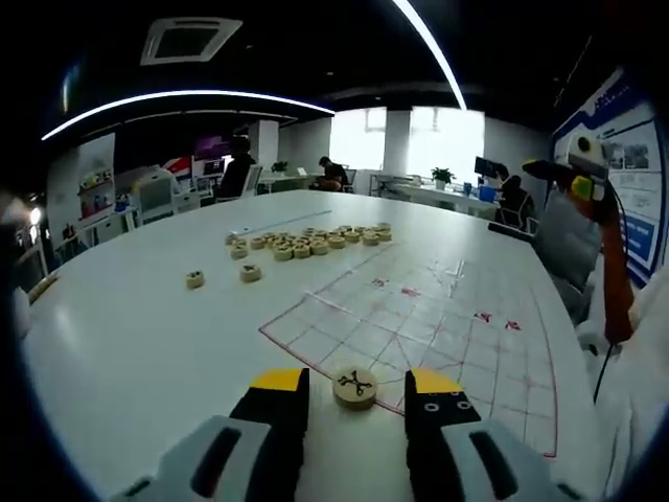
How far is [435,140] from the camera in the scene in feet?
12.814

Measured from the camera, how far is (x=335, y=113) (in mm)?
4787

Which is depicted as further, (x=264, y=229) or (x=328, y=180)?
(x=328, y=180)

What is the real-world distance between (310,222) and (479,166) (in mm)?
4316

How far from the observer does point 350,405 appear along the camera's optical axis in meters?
0.109

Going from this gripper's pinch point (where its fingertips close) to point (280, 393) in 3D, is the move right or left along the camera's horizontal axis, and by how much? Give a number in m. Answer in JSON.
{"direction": "left", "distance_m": 0.027}

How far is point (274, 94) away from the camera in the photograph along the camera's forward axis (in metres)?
3.247

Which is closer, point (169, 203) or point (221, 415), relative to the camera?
point (221, 415)

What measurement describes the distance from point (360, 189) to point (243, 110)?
3.796m

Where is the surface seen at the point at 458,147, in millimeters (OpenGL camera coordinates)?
(2254, 2561, -3701)

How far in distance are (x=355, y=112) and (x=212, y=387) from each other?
19.982 feet

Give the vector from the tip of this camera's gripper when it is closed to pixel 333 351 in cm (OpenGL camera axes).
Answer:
(-1.0, -1.0, -3.2)

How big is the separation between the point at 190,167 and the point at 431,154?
6.000m

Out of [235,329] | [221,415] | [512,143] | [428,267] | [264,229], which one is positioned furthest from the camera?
[512,143]

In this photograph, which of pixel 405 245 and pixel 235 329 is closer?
pixel 235 329

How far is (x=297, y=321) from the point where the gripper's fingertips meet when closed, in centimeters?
7.5

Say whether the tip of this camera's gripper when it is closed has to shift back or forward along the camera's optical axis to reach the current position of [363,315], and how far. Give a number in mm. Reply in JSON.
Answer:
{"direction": "forward", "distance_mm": 74}

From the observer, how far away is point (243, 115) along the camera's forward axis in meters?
4.322

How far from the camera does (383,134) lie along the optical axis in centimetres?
445.7

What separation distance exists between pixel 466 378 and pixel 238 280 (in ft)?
0.832

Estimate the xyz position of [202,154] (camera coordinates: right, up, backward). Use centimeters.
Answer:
(-207.4, 162.4, -224.6)

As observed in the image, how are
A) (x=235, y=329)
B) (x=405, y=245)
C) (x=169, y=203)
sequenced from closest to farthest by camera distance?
(x=235, y=329) → (x=405, y=245) → (x=169, y=203)

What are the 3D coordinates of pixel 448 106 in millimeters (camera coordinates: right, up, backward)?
(2082, 3479, -3362)

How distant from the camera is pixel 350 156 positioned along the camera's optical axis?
504.9 cm

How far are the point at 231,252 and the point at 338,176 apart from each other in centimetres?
393.0

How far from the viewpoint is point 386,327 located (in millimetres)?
183

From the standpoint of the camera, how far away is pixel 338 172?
382.3 cm
